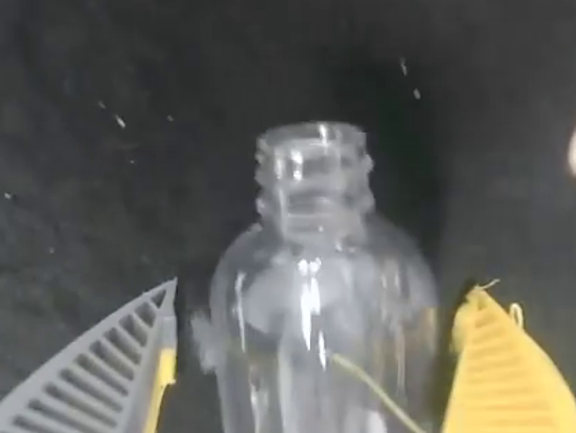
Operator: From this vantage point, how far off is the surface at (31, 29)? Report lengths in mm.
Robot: 127 mm
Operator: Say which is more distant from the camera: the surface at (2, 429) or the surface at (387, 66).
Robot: the surface at (387, 66)
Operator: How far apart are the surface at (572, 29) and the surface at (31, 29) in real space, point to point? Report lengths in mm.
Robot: 109 mm
